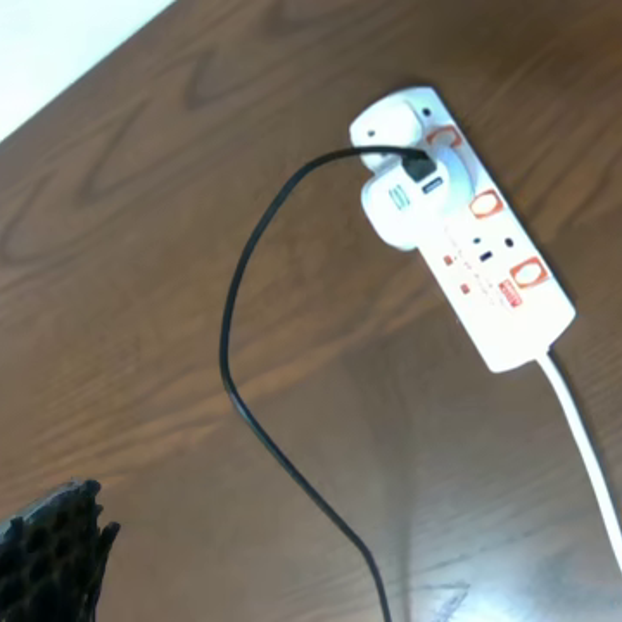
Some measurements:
(1) What's the camera depth reading for the white adapter at pixel 443,215? Tell me briefly.
Solution: Close to 14.0 inches.
(2) What's the lateral misalignment of the white adapter at pixel 443,215 relative to the jaws? Tell me briefly.
Solution: Probably 2.1 inches right.
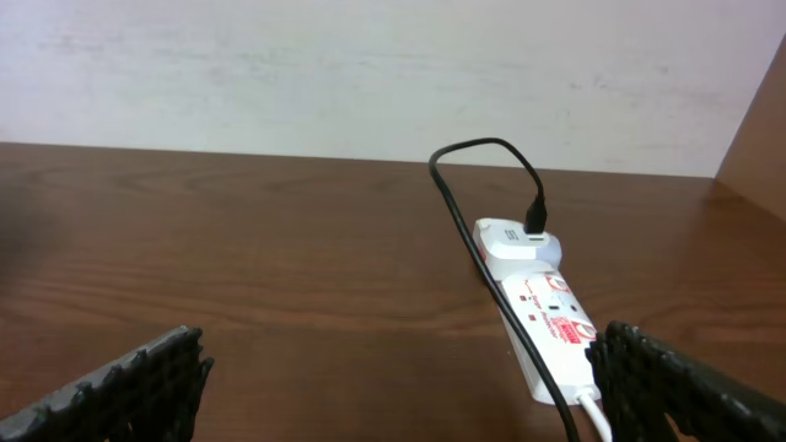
(3) What's the camera depth reading for the white adapter? Tell me briefly.
Solution: Close to 13.6 inches.
(4) What's the lateral misalignment of the white adapter relative to the jaws? Tell me briefly.
Solution: Probably 4.5 inches right.
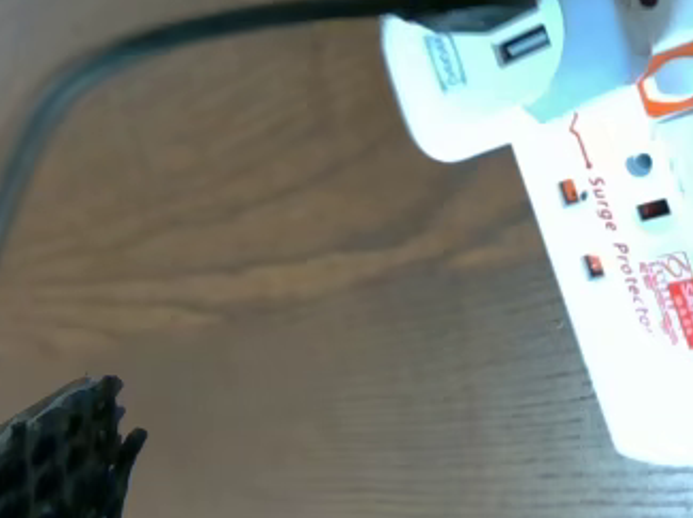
(5) What's the camera depth reading for the white adapter? Tell me briefly.
Solution: Close to 6.4 inches.
(6) What's the lateral misalignment of the white adapter relative to the jaws? Tell me briefly.
Solution: Probably 1.5 inches right.
